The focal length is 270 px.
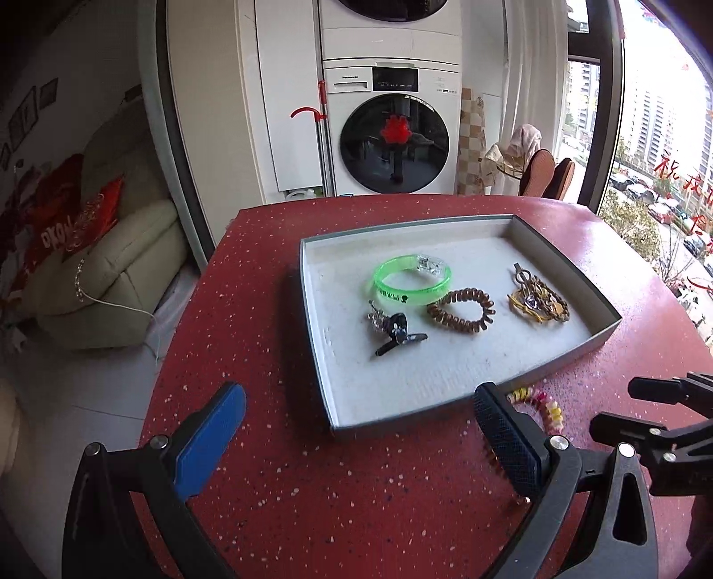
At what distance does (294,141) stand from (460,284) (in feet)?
3.65

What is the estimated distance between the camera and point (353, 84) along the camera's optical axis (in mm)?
862

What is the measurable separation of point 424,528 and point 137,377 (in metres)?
1.17

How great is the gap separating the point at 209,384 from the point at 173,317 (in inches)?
41.95

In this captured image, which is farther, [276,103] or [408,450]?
[276,103]

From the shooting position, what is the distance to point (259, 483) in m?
0.15

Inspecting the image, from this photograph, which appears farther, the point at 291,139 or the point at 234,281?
the point at 291,139

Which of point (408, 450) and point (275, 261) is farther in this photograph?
point (275, 261)

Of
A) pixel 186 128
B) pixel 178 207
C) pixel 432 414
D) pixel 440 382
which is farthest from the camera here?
pixel 178 207

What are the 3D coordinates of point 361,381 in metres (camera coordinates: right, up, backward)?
(0.001, -0.058, -0.204)

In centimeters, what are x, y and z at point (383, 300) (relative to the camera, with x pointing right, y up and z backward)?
(2.2, 0.4, -26.3)

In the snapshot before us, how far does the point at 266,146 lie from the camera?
1.02m

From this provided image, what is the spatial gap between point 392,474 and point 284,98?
127.8 cm

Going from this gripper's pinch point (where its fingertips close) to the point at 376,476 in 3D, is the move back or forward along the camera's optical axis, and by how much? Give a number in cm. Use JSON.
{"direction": "forward", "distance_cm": 2.2}

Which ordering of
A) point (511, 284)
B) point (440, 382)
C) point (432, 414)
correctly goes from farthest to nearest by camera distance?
point (511, 284), point (440, 382), point (432, 414)

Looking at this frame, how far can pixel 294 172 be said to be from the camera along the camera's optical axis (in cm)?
114.9

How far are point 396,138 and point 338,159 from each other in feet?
0.91

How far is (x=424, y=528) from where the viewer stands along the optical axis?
124mm

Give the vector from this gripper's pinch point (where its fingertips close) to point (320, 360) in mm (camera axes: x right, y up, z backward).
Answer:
(-28, -5, -65)

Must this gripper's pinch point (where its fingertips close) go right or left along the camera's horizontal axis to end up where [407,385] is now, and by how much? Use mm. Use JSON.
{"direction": "right", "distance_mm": 36}

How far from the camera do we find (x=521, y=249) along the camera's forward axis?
0.32m

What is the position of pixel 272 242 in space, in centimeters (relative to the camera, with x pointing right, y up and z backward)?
(-12.3, 8.7, -36.5)

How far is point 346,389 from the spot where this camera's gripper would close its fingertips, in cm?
7.5

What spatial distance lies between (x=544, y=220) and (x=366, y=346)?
410mm

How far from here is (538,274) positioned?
28.2cm

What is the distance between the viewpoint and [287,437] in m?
0.17

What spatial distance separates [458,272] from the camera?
28.8 centimetres
